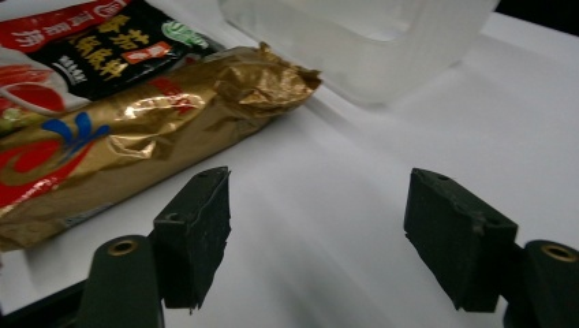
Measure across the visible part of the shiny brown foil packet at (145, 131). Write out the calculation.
Actual size ~ 5.1 cm
Edge pixels: (126, 90), (166, 176)
Apparent size = sqrt((166 - 126)**2 + (176 - 90)**2) = 95 px
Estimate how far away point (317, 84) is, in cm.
17.8
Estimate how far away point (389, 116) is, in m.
0.21
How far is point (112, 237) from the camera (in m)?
0.15
